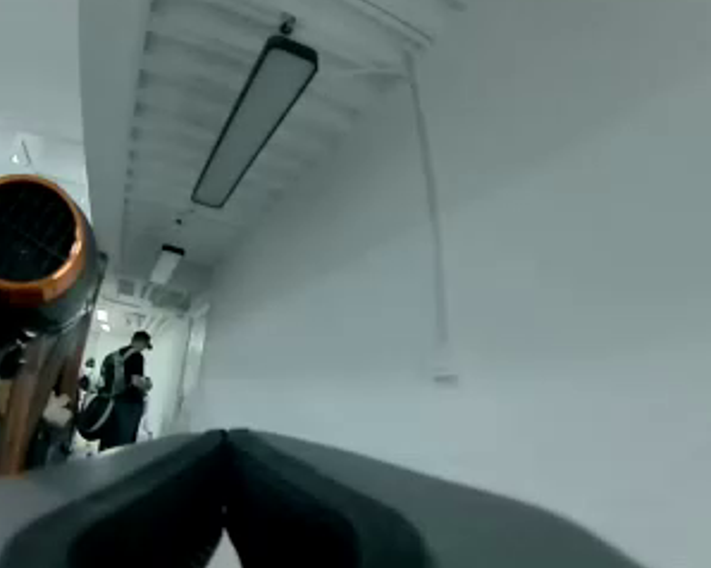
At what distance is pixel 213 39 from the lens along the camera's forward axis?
4.149 ft

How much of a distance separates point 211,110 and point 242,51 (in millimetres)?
443

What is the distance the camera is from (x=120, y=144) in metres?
1.59

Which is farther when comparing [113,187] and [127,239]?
[127,239]

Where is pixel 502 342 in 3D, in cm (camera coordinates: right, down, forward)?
(37.2, 14.7, 93.9)

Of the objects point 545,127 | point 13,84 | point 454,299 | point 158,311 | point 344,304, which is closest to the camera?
point 545,127

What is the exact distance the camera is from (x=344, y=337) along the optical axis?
1.52 meters

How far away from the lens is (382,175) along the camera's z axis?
5.006ft

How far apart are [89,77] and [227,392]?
2348 mm

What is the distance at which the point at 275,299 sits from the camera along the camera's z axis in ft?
7.39

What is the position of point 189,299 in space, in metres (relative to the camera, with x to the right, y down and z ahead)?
(-2.347, 0.259, 4.803)

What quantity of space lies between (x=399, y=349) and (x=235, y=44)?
4.612 ft

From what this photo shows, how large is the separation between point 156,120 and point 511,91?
1756 mm

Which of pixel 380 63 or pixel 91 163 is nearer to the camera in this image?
pixel 380 63

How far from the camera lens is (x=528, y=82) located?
97.2cm

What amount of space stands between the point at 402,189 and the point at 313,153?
0.90 metres

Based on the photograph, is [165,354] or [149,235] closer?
[149,235]

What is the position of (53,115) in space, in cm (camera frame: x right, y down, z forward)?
(-277.6, -162.6, 238.3)

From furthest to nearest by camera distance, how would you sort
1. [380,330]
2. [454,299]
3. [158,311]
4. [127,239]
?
[158,311] > [127,239] > [380,330] > [454,299]

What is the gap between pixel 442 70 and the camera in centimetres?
129.2

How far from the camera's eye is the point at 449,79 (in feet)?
4.12

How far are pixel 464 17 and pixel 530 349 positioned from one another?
3.879 ft

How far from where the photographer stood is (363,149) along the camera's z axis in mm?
1693
